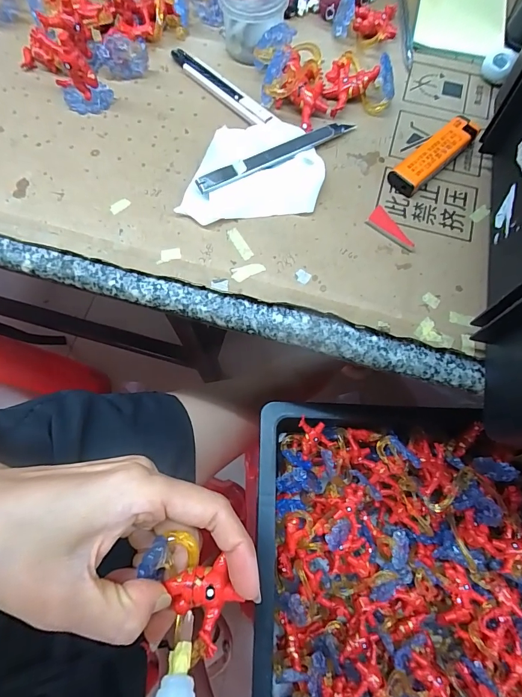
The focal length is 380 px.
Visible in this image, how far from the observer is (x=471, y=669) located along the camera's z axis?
33.8 centimetres

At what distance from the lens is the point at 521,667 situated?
1.118ft

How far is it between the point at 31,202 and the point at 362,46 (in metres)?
0.30

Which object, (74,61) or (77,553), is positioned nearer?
(77,553)

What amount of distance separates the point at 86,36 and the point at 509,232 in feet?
1.18

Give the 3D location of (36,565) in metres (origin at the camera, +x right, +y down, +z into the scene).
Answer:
(-0.089, 0.086, 0.150)

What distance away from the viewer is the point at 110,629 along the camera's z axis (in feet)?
0.50

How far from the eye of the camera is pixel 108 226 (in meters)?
0.27

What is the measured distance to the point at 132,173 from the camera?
286mm

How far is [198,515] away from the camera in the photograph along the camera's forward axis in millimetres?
173

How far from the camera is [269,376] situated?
25.18 inches

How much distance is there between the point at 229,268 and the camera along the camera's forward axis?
0.856 ft

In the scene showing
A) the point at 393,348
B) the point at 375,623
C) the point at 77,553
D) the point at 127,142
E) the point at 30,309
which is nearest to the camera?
the point at 77,553

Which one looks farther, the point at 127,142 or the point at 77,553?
the point at 127,142

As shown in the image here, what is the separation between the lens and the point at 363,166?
289mm

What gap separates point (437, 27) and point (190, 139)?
282 mm

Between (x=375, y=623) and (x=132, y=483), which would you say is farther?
(x=375, y=623)

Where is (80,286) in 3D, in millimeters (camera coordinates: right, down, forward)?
(-130, -45, 273)

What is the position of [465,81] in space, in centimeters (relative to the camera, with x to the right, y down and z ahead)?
(17.4, -22.8, 32.4)

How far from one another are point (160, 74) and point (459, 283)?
300mm

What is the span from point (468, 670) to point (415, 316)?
1.089ft

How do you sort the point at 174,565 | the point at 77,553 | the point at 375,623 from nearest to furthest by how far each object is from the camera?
the point at 77,553 < the point at 174,565 < the point at 375,623

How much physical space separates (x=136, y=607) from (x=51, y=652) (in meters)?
0.20
